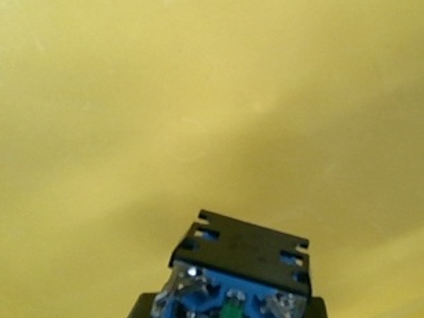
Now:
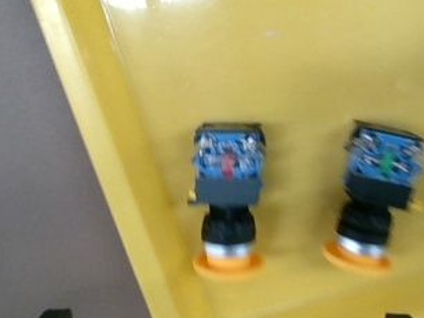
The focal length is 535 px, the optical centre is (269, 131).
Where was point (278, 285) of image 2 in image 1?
out of view
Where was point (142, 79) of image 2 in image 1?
out of view
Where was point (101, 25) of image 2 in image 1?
out of view
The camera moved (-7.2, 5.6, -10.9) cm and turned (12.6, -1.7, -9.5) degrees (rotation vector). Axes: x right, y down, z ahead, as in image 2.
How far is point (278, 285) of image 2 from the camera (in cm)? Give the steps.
Same point in image 1: out of view, so can't triangulate
Depth by eye ≈ 31.5 cm
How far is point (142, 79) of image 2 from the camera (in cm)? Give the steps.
Same point in image 1: out of view, so can't triangulate
Depth by eye ≈ 29.3 cm
